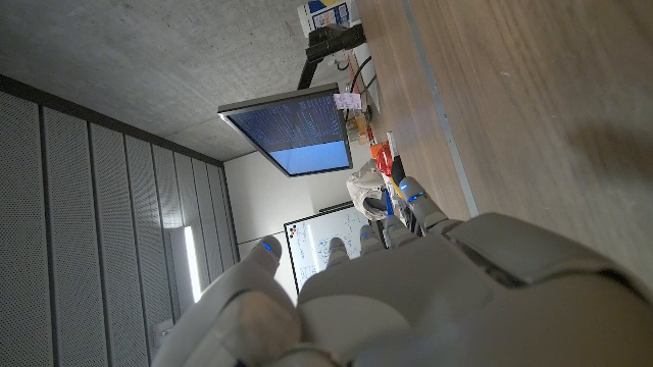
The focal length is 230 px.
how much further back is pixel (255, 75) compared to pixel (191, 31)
0.39 m

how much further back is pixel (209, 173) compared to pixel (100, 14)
1.39 m

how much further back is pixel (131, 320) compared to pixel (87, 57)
0.23 m

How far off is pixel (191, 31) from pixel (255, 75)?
0.43 m

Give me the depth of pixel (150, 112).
1.53 m

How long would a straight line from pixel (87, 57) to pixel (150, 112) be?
0.48 m

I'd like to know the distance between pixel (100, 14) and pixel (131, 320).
1.40 m

